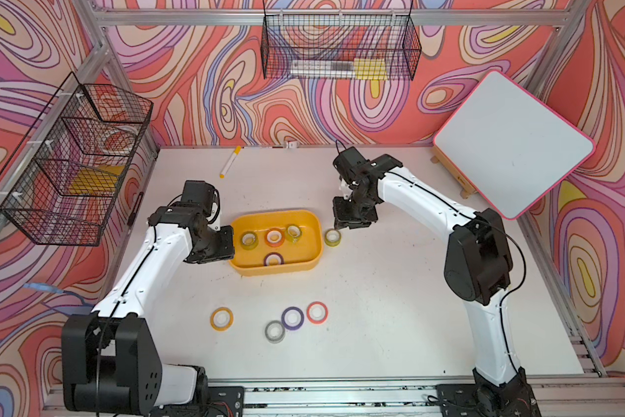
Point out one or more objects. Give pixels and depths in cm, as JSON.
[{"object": "orange tape roll", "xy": [222, 318], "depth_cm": 86.8}, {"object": "grey clear tape roll", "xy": [274, 331], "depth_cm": 84.5}, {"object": "yellow block in basket", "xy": [90, 181], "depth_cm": 73.0}]
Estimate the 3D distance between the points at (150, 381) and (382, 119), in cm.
97.1
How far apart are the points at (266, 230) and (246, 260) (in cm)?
9.8
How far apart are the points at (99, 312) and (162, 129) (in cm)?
86.7
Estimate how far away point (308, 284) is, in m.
0.925
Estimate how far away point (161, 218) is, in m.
0.597
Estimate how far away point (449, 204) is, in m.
0.592
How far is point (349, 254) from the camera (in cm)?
96.8
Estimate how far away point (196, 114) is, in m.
1.163
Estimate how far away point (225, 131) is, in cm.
121.5
